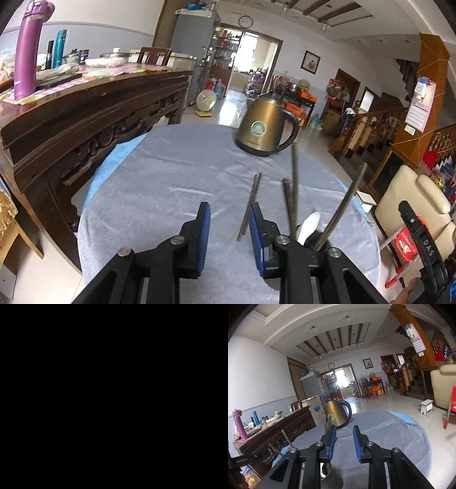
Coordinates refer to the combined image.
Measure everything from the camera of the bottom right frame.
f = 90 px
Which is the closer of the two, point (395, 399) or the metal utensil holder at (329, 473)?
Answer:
Closer: the metal utensil holder at (329, 473)
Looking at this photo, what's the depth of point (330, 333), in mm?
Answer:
2217 millimeters from the camera.
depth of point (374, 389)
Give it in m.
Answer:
4.072 meters, roughly.
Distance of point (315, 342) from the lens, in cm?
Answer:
It's 247.6 centimeters away.
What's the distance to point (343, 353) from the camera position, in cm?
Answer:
Roughly 421.5 centimeters.
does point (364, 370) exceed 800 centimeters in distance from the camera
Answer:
no
